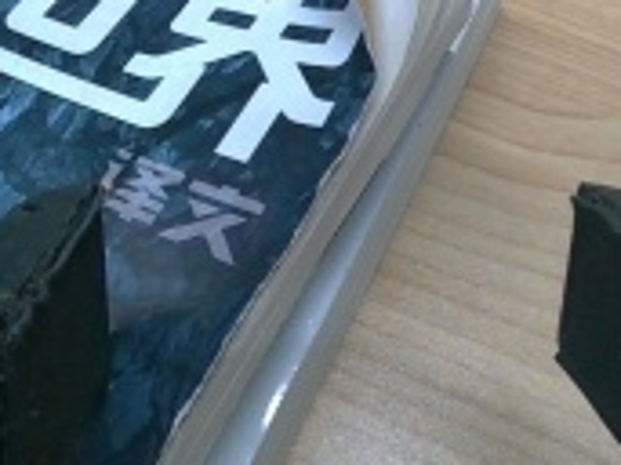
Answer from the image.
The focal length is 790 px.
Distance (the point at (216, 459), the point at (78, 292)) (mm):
46
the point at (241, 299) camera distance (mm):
110
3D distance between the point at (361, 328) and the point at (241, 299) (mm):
44
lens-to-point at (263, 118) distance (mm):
127
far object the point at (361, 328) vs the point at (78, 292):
point at (361, 328)
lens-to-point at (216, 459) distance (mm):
117
